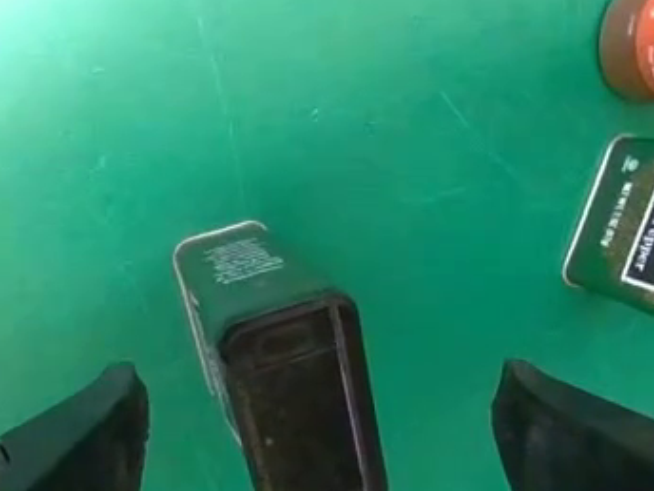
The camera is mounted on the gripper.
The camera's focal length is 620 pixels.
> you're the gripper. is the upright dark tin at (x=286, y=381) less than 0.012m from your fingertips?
Nope
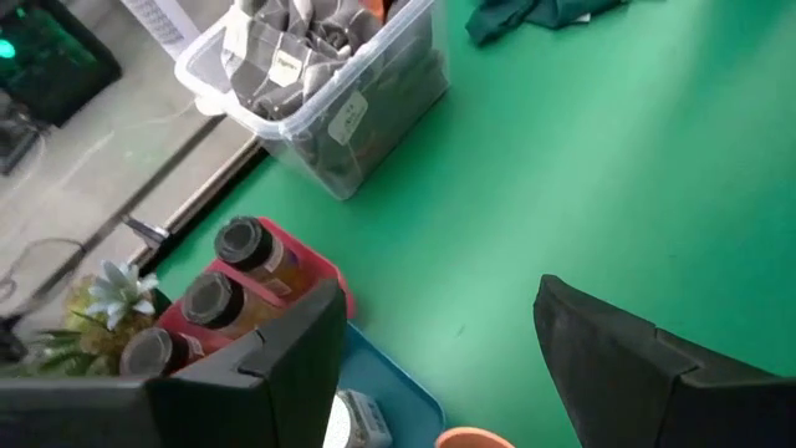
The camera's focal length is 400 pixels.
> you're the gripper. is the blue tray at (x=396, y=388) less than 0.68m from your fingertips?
Yep
